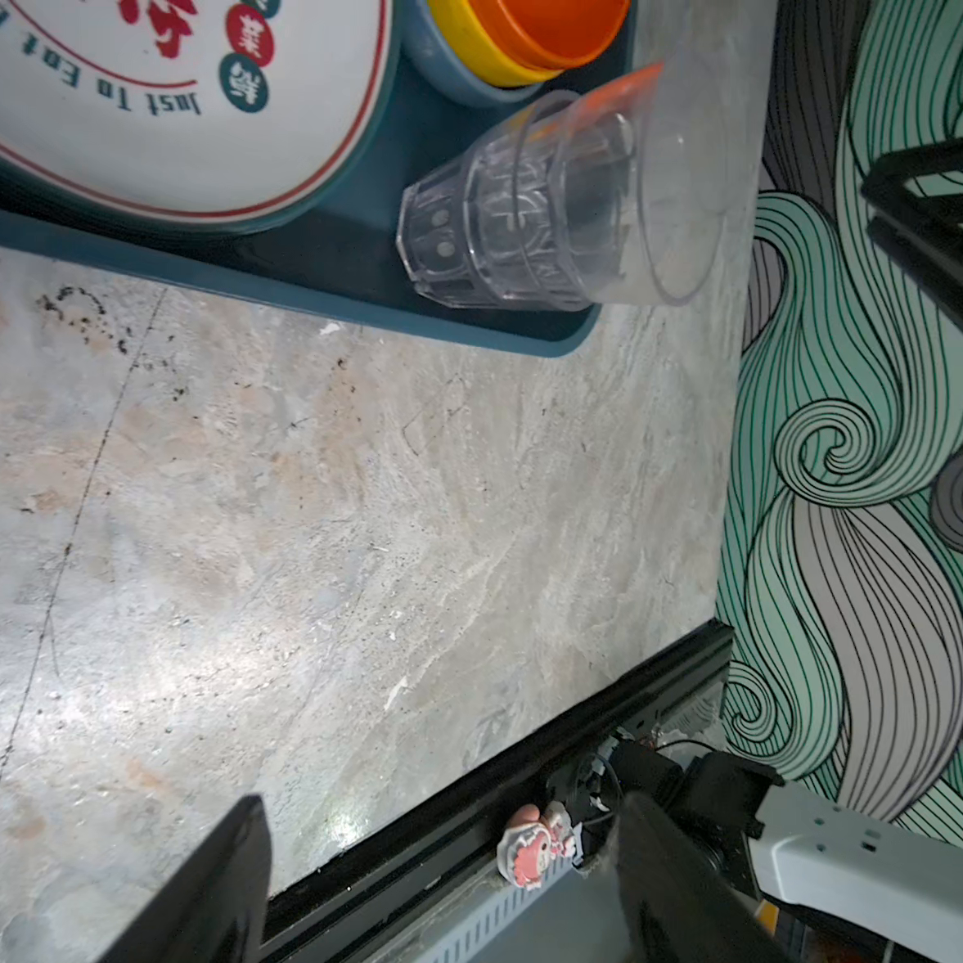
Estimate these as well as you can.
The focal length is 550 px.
### Gripper tips nearest to the yellow bowl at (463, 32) or the white printed plate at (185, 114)?
white printed plate

